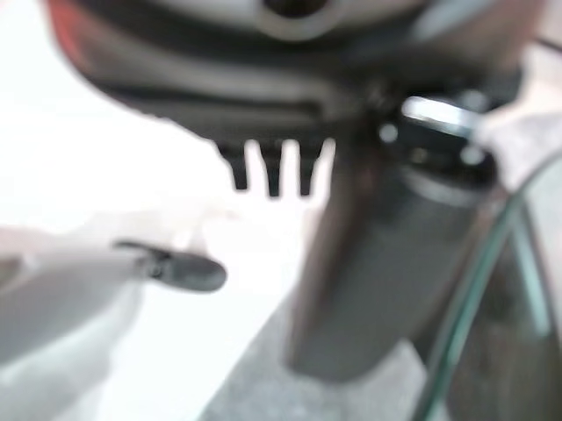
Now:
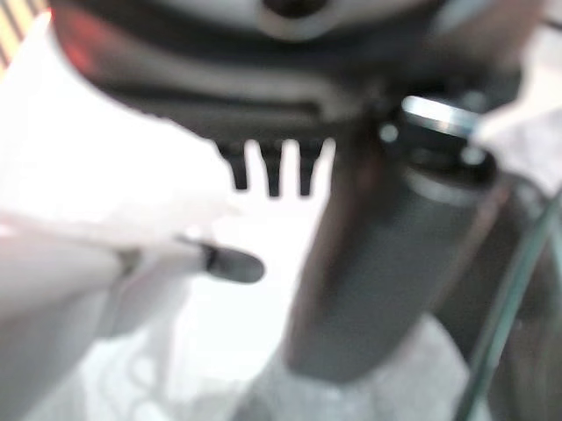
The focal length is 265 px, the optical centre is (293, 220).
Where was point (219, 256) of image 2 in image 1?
[170, 262]
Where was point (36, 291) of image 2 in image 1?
out of view
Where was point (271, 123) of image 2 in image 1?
on the gripper
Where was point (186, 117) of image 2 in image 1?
on the gripper
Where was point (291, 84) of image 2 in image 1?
on the gripper
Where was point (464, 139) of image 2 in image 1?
on the gripper
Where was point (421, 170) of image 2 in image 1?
on the gripper
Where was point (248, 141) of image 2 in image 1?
on the gripper
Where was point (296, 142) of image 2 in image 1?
on the gripper
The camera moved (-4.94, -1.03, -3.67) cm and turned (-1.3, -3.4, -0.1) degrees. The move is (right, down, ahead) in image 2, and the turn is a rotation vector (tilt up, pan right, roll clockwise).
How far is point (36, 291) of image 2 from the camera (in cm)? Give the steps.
Same point in image 1: out of view, so can't triangulate
Depth by eye: about 8.1 cm
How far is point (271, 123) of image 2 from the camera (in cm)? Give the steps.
Same point in image 1: it moves with the camera, so can't triangulate
Depth by eye: about 6.5 cm
